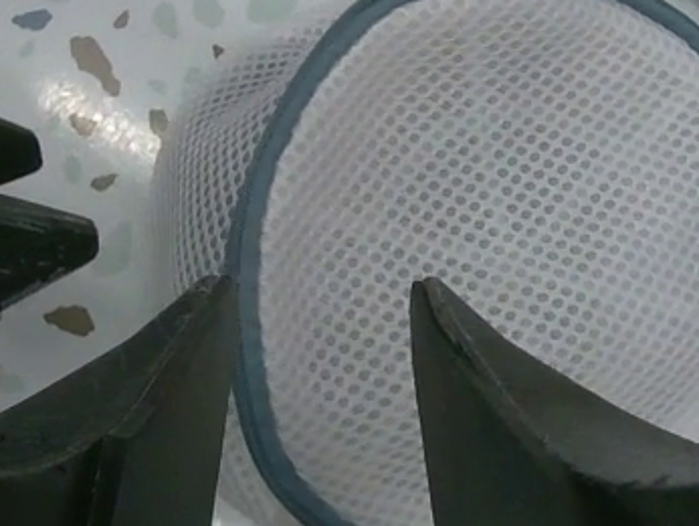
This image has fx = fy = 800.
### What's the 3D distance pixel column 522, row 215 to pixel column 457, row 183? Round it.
2 centimetres

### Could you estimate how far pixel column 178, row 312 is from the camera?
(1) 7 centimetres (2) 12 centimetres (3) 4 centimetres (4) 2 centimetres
(2) 12 centimetres

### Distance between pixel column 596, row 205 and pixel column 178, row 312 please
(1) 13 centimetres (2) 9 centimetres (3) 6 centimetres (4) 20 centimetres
(1) 13 centimetres

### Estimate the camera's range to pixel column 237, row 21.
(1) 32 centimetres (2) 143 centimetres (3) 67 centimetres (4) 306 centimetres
(1) 32 centimetres

